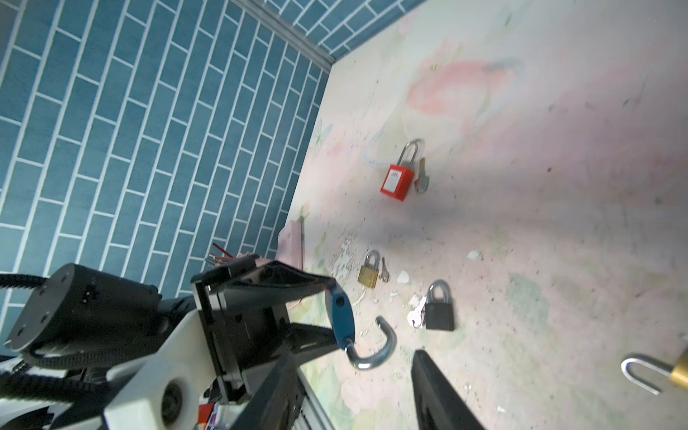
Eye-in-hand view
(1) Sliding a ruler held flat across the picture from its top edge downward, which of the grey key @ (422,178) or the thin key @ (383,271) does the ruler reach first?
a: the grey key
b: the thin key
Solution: a
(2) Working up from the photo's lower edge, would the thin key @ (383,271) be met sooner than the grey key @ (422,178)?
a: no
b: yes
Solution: b
